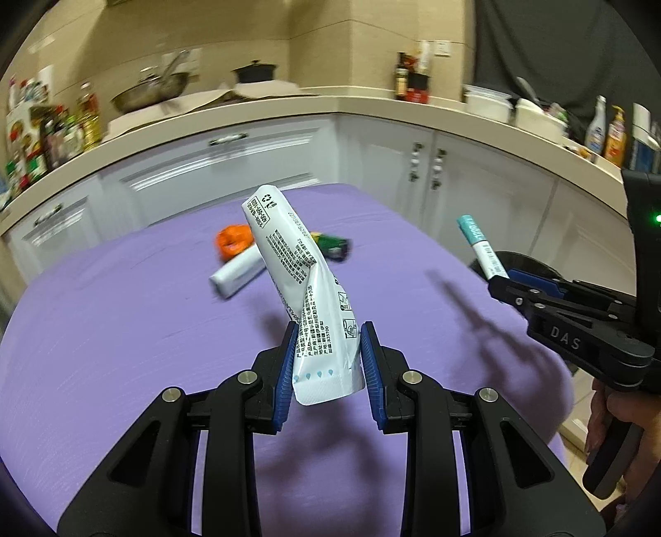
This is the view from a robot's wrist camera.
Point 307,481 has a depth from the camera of 11.9 cm.
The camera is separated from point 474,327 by 21.5 cm.
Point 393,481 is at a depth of 11.8 cm.
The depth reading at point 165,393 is 6.2 cm.
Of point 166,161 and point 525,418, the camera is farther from point 166,161.
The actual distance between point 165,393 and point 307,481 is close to 11.8 cm.
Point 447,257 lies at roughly 30.6 cm from the camera.
